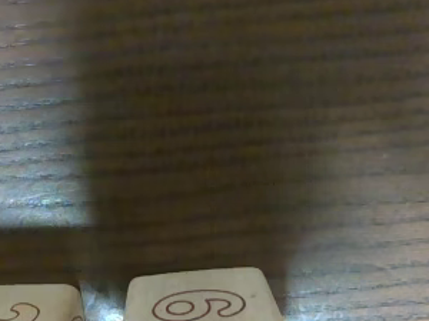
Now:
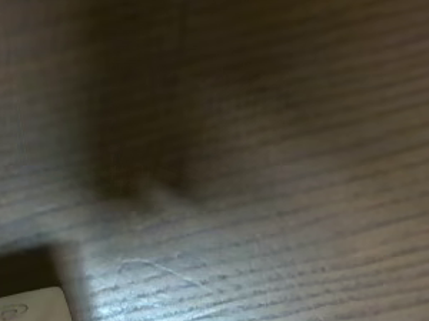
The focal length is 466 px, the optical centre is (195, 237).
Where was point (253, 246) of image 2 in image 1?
out of view
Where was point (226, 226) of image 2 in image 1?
out of view
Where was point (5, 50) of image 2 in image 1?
out of view
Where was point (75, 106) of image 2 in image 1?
[351, 37]
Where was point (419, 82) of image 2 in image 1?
out of view
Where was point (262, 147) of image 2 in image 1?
out of view
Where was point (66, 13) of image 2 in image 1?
out of view
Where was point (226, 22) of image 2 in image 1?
out of view
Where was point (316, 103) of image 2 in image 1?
out of view
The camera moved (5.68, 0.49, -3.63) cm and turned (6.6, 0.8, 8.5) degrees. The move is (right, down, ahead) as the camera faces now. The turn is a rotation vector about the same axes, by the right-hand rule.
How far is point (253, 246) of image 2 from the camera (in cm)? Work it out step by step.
Same point in image 1: out of view, so can't triangulate
Depth by eye ≈ 14.3 cm
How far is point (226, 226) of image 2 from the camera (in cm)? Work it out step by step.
Same point in image 1: out of view, so can't triangulate
Depth by eye ≈ 14.1 cm
